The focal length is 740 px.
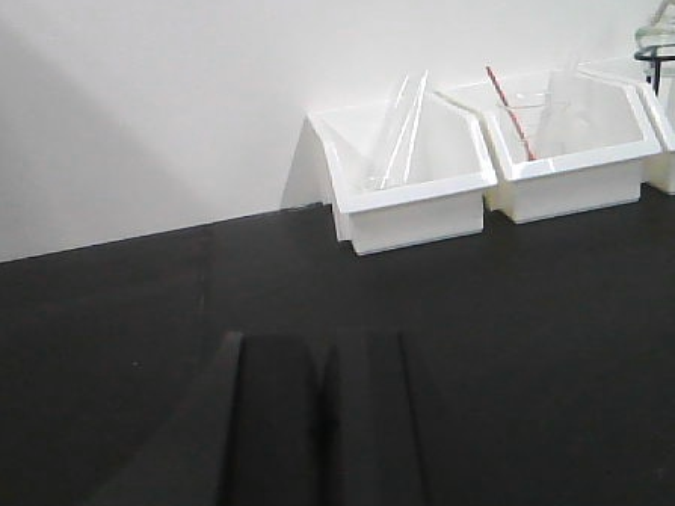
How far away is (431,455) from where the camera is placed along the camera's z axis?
90 mm

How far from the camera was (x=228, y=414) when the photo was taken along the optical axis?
0.309 feet

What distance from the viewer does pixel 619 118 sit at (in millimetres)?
764

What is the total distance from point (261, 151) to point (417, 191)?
267 mm

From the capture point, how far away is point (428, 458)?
0.089m

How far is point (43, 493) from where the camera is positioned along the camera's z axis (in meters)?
0.464

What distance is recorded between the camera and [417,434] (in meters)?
0.093

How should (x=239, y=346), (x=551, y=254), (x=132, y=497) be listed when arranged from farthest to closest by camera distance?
1. (x=551, y=254)
2. (x=239, y=346)
3. (x=132, y=497)

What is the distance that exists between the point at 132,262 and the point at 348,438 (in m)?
0.769

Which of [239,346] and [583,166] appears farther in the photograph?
[583,166]

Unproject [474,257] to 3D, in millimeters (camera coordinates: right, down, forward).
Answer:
(127, 4, 693)

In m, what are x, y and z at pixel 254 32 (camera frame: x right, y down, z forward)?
(-0.097, -0.257, 0.853)

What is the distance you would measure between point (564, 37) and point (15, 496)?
76.8 centimetres

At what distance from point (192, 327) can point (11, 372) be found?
151mm

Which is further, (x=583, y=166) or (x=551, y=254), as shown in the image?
(x=583, y=166)

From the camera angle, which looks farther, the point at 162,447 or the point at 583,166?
the point at 583,166

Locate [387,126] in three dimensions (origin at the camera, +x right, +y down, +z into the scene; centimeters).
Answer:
(6.1, -15.4, 90.0)

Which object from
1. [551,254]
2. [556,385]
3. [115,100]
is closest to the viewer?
[556,385]

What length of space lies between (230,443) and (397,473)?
0.064 ft

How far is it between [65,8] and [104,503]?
0.845 metres

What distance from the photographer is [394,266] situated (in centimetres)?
69.9

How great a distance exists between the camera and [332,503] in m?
0.083

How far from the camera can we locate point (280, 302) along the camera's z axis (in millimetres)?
665
